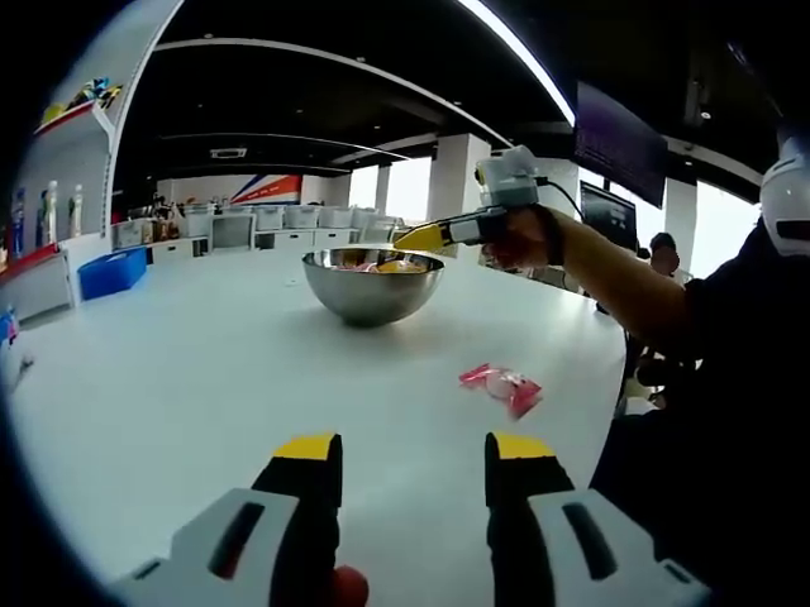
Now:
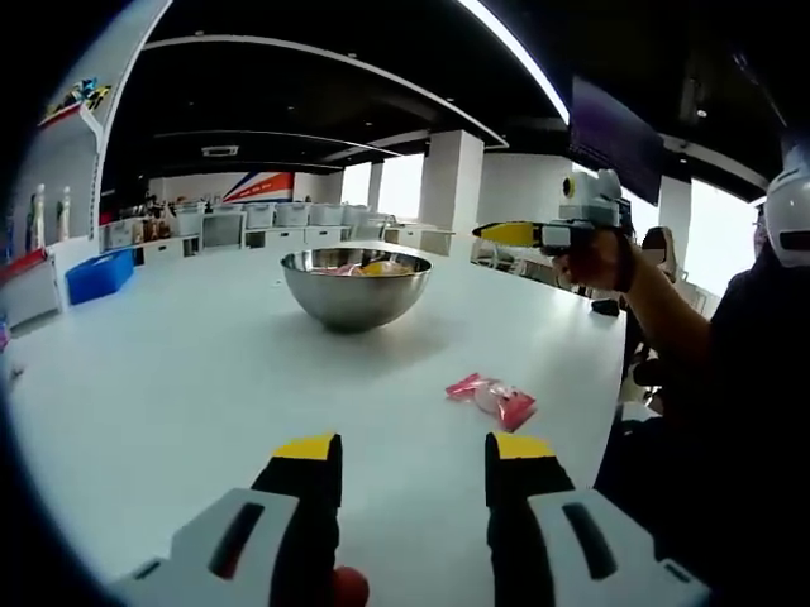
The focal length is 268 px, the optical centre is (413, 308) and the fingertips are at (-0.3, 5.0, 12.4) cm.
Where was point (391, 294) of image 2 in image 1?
[406, 290]
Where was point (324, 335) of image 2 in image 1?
[341, 330]
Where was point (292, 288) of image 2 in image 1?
[312, 284]
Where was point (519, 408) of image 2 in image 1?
[527, 395]
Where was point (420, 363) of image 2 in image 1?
[433, 356]
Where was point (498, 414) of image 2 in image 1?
[507, 399]
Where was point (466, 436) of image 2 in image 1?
[472, 428]
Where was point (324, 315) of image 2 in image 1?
[343, 310]
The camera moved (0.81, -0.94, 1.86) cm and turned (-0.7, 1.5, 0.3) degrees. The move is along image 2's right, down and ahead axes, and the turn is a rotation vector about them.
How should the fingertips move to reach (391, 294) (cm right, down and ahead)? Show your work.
In image 1: (406, 290)
Lens distortion: small
With the camera's turn undone = (406, 290) rotated by (0.7, -1.5, -0.3) degrees = (399, 287)
Shift in x = 399 − 391 = 8 px, too small to triangulate
Estimated depth ≈ 28.3 cm
Right of the camera = (x − centre x) × depth / focal length = (391 − 413) × 28.3 / 268 = -2.3 cm
Down from the camera = (y − centre y) × depth / focal length = (294 − 308) × 28.3 / 268 = -1.5 cm
Offset = (right, down, depth) − fingertips = (-2.3, -1.5, 28.3) − (-0.3, 5.0, 12.4) = (-2.0, -6.5, 15.9) cm
Is that point where the fingertips would close? no
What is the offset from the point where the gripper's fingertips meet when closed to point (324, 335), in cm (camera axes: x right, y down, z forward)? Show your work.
In image 1: (341, 330)
Lens distortion: too large to triangulate
Estimated depth ≈ 32.5 cm
Right of the camera ≈ -11.3 cm
Down from the camera ≈ 3.5 cm
Offset = (right, down, depth) − fingertips = (-11.3, 3.5, 32.5) − (-0.3, 5.0, 12.4) = (-11.0, -1.5, 20.1) cm
Is that point where the fingertips would close? no
